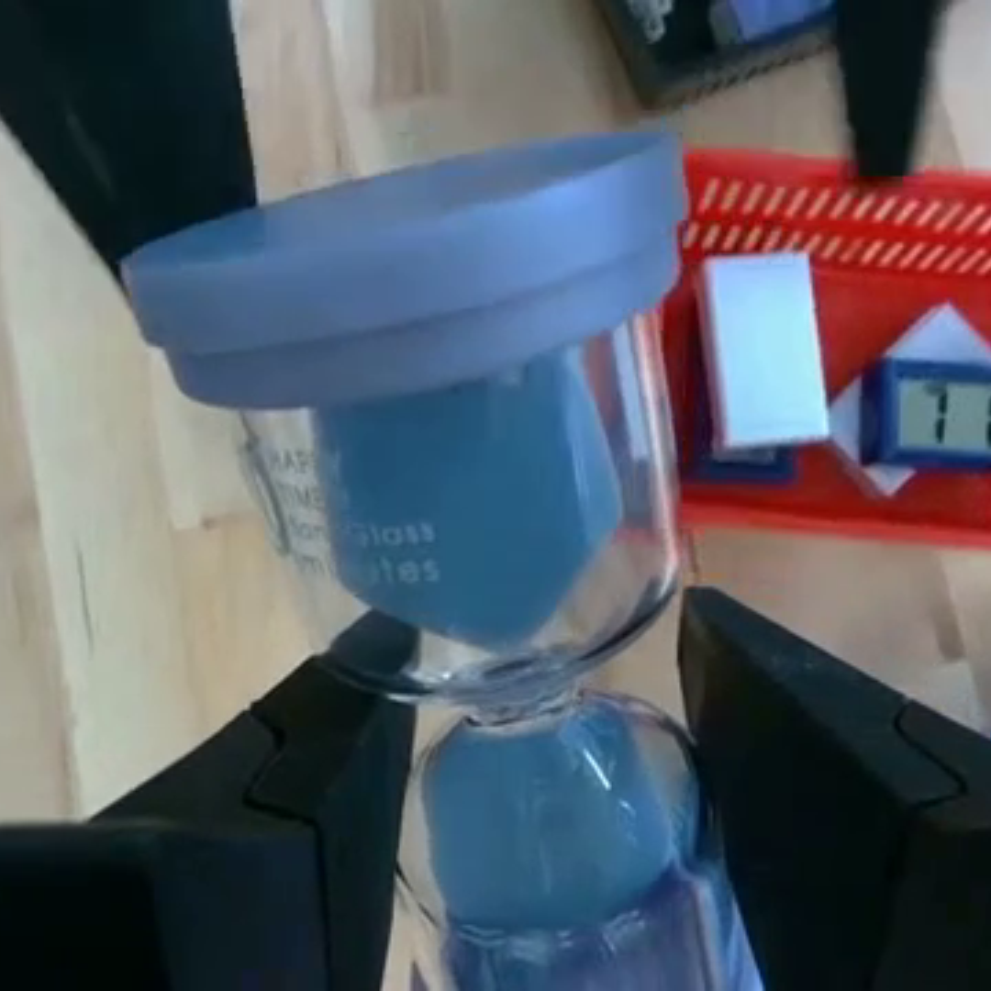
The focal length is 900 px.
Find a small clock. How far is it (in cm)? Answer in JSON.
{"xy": [964, 417], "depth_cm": 28.8}
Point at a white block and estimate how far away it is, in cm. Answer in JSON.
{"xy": [755, 293], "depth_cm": 28.8}
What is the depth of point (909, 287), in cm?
32.0
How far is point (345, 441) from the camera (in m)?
0.07
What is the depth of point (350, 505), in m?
0.07
